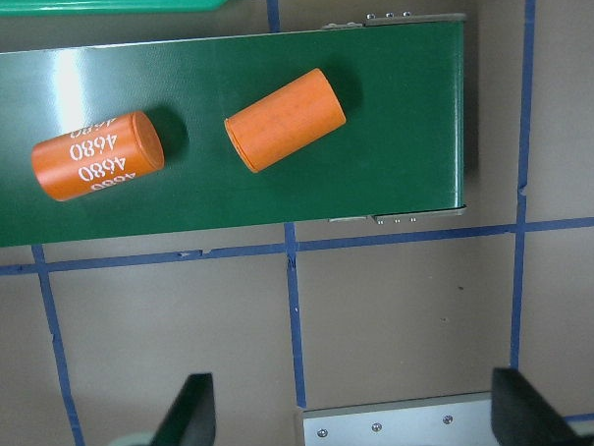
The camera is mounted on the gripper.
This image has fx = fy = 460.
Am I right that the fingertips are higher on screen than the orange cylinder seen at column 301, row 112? No.
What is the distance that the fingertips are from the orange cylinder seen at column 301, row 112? 21.9 centimetres.
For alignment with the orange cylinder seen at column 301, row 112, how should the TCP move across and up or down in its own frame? Left by 2.3 centimetres; up by 11.3 centimetres.
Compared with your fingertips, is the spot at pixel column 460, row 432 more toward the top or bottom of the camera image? Bottom.
